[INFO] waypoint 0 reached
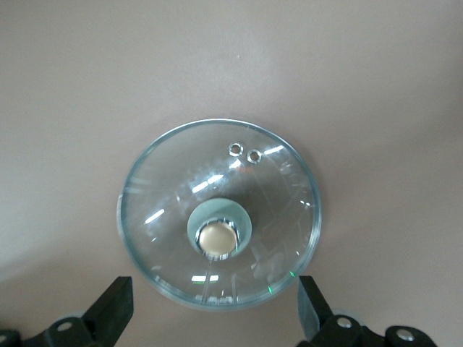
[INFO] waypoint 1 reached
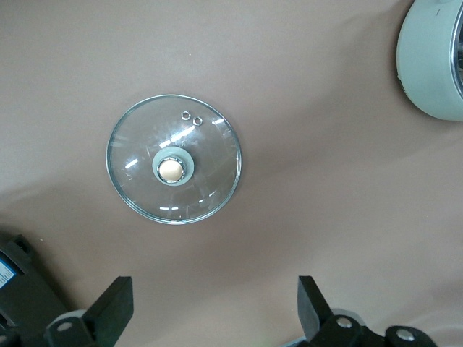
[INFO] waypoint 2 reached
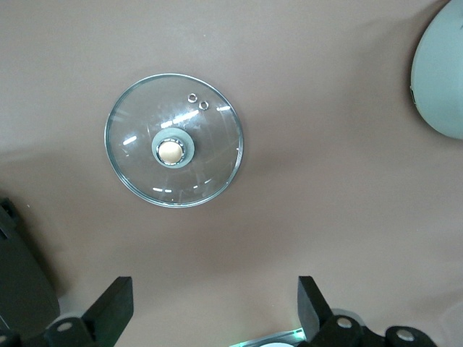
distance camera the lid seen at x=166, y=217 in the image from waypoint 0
33.2 cm.
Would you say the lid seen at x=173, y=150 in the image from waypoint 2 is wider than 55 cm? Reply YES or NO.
NO.
